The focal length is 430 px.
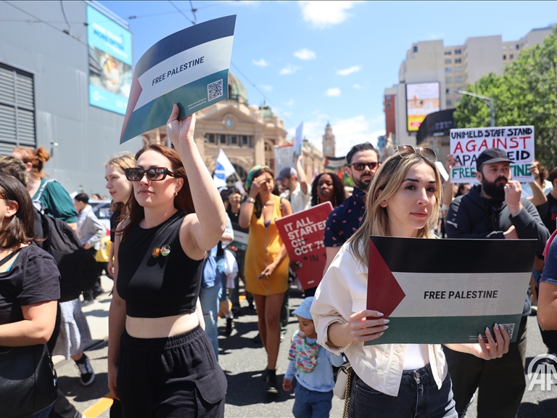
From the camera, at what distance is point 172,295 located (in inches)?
80.3

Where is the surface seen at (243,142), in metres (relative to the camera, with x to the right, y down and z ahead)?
(-5.98, -11.29, 73.81)

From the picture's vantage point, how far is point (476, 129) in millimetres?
6273

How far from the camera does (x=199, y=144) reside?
217 ft

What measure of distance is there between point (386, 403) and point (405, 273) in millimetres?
632

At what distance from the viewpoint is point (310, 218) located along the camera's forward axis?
13.7 feet

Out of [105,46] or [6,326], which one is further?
[105,46]

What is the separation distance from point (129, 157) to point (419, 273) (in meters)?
3.00

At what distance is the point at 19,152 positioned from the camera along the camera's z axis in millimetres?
4406

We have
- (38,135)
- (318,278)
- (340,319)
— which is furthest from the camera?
(38,135)

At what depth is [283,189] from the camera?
8203 mm

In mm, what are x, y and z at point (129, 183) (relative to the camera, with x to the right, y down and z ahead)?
(-1282, -215, 3732)

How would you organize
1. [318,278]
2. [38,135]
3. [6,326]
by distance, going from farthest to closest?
[38,135] > [318,278] > [6,326]

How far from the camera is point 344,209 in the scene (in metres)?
3.18

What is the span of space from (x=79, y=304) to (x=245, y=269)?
1690mm

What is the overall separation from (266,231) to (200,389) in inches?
110

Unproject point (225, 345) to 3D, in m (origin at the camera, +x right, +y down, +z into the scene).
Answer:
(-0.69, 1.80, 5.73)

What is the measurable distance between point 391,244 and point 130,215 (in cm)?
150

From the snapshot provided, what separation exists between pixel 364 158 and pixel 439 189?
1.28 m

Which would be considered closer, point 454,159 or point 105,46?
point 454,159

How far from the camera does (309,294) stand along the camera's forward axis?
4.06 m

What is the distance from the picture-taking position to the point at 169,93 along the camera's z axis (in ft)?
6.17

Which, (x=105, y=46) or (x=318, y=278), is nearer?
(x=318, y=278)
